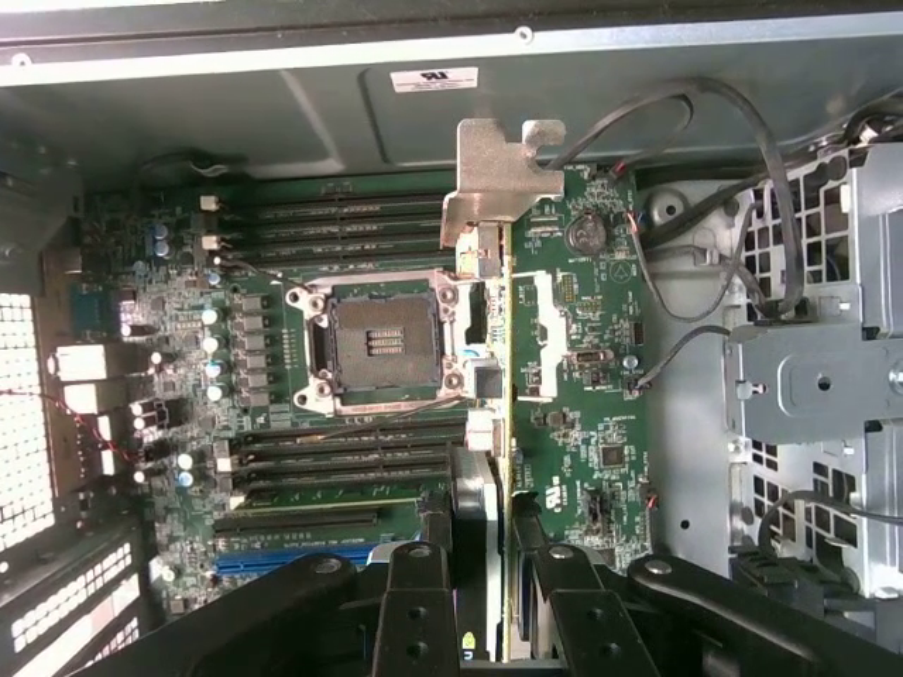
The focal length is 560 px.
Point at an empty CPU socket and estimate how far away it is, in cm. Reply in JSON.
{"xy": [383, 340], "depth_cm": 30.3}
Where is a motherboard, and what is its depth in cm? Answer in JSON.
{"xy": [593, 367], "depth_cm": 30.7}
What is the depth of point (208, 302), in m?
0.301
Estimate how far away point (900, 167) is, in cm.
23.2
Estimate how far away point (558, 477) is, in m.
0.311
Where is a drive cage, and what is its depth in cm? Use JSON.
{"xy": [819, 382], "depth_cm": 23.2}
